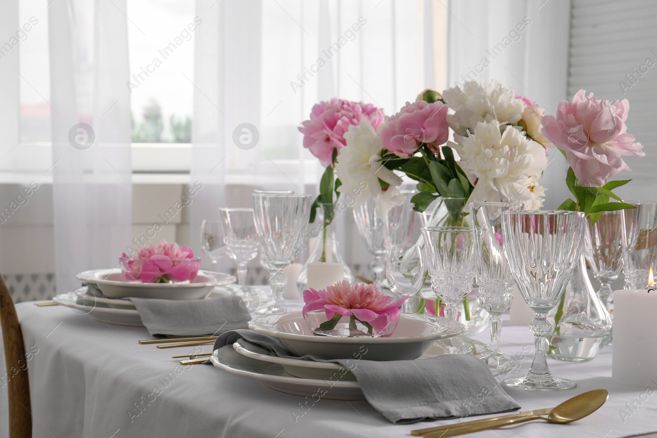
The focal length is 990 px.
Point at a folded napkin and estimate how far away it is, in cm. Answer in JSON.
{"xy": [411, 382], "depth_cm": 89.8}
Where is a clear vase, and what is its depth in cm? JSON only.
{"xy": [419, 301], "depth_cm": 127.4}
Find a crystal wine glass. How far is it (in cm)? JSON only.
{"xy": [541, 278], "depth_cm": 97.3}
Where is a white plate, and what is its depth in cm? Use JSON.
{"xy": [333, 367], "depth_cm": 91.5}
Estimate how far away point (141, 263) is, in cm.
134.1
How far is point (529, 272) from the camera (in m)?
0.975
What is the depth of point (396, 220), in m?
1.460
